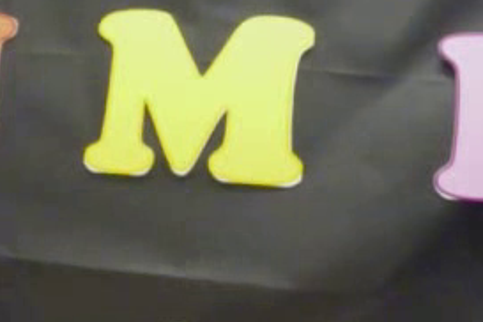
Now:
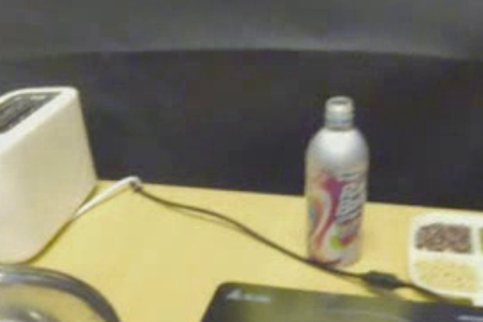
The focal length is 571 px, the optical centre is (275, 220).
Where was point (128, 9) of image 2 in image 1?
[20, 216]
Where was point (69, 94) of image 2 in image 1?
out of view
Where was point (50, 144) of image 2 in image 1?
out of view
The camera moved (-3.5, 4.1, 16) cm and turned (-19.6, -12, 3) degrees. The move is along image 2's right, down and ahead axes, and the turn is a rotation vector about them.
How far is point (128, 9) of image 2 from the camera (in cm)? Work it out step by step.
Match in image 1: (20, 216)
Lens distortion: too large to triangulate
Depth ~ 75.1 cm
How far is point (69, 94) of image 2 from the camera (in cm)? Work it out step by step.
Match in image 1: out of view, so can't triangulate
Depth ~ 69.9 cm
